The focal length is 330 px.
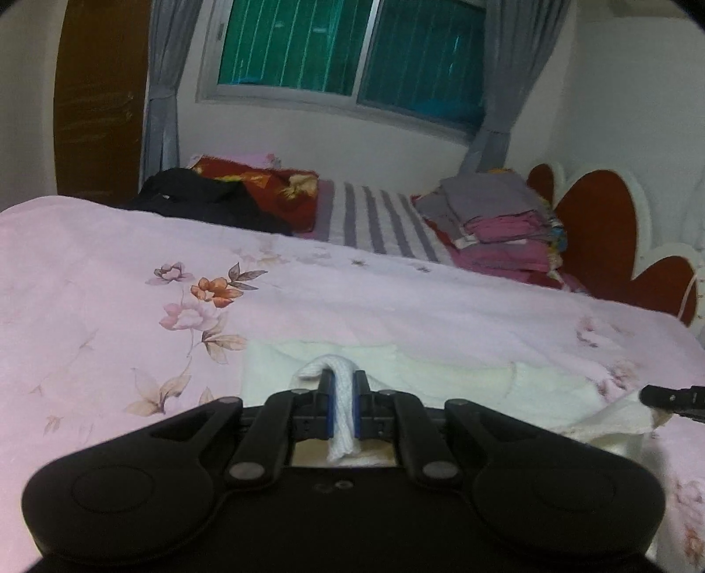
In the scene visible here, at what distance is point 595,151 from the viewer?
122.0 cm

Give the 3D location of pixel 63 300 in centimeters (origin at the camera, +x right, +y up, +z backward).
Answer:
(-32.0, -0.3, -27.2)

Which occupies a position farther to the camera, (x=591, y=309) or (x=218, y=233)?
(x=591, y=309)

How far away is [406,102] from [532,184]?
90.6cm

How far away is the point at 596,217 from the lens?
3.823 ft

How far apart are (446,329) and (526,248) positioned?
3.656 feet

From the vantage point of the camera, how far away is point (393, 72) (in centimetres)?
153.3

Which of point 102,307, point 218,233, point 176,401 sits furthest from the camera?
point 218,233

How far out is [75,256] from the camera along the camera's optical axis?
1.085 ft

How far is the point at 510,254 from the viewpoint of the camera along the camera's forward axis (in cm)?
123.8

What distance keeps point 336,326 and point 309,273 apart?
99mm

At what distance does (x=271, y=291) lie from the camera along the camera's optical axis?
370mm

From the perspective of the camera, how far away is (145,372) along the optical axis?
244mm

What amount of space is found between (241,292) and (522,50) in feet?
6.685

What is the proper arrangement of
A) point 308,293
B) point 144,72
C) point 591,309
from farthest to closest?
point 144,72, point 591,309, point 308,293

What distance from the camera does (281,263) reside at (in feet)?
1.373

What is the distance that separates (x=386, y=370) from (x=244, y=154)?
1.767 meters

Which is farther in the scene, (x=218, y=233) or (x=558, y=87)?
(x=558, y=87)

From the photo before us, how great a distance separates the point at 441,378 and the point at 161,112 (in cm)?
189.6

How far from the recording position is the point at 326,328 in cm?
34.0

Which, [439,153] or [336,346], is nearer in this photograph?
[336,346]

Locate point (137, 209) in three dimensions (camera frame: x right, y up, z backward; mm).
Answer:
(-687, 295, -903)

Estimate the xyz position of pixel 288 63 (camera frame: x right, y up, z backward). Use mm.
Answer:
(-314, 1324, -1491)
